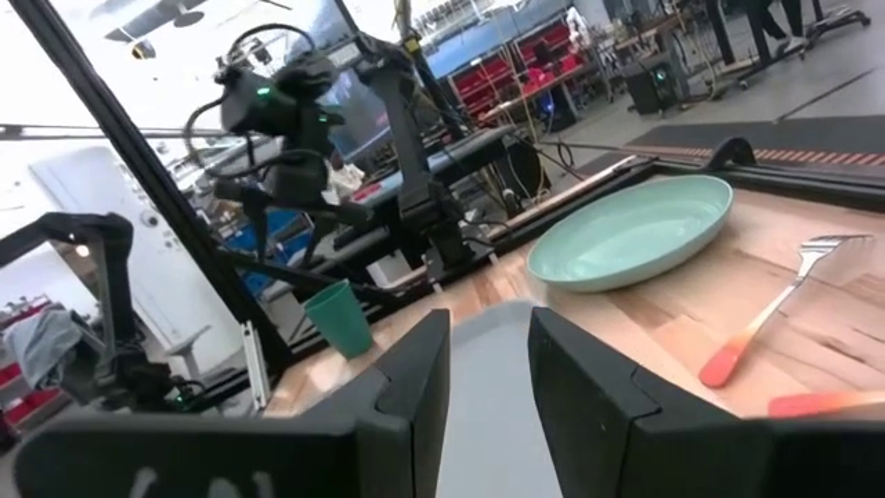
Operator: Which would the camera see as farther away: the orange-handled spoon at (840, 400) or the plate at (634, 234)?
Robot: the plate
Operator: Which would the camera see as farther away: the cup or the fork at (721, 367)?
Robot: the cup
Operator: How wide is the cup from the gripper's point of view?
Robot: 7.1 centimeters
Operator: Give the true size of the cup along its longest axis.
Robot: 12.3 centimeters
